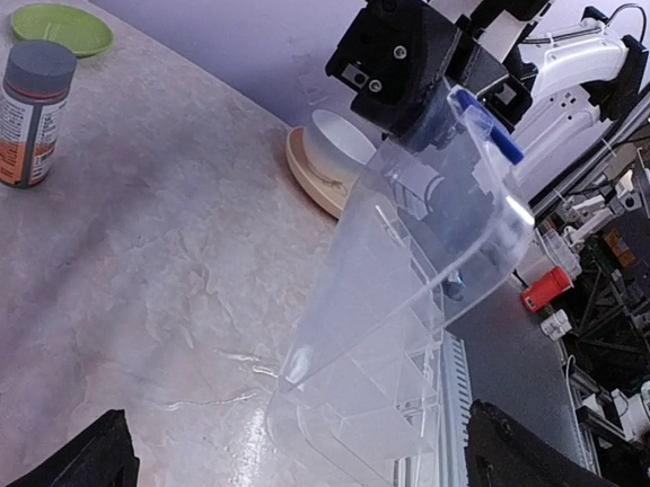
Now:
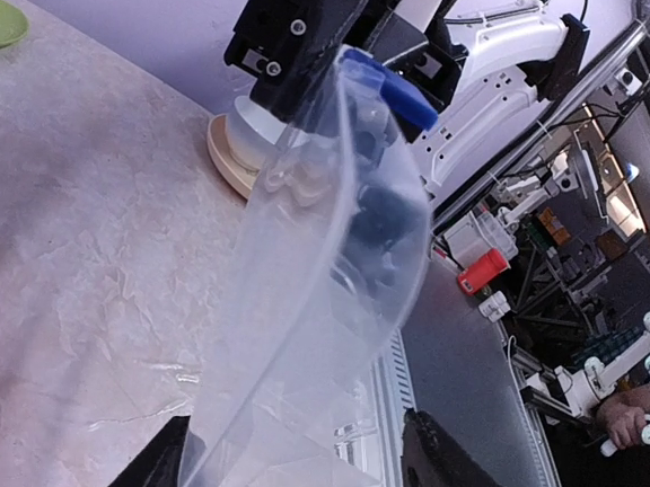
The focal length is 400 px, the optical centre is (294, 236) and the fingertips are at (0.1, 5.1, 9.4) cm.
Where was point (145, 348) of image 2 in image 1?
[224, 340]
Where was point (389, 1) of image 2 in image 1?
[475, 33]
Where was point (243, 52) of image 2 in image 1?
[343, 65]
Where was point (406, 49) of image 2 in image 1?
[492, 81]
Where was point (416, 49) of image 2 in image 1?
[499, 81]
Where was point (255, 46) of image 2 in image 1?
[354, 61]
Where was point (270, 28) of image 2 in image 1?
[370, 47]
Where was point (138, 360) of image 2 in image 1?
[218, 349]
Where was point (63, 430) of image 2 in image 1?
[144, 407]
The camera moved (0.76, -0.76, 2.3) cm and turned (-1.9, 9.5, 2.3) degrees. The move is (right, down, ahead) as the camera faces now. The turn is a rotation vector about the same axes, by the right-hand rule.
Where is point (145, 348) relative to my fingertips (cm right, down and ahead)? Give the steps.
Match in image 1: (224, 340)
Lens distortion: too large to triangulate
Depth ≈ 26.5 cm
Right of the camera ≈ -10.7 cm
Down from the camera ≈ 8.1 cm
Offset = (right, down, depth) − fingertips = (-10.7, 8.1, 26.5) − (0.1, 5.1, 9.4) = (-10.8, 3.0, 17.1) cm
Between the fingers? no
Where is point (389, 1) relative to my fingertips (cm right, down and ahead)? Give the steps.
Match in image 1: (475, 33)
Lens distortion: too large to triangulate
Depth ≈ 15.4 cm
Right of the camera ≈ 4.3 cm
Down from the camera ≈ -10.5 cm
Offset = (right, down, depth) − fingertips = (4.3, -10.5, 15.4) − (0.1, 5.1, 9.4) = (4.2, -15.6, 6.0) cm
Between the fingers? no
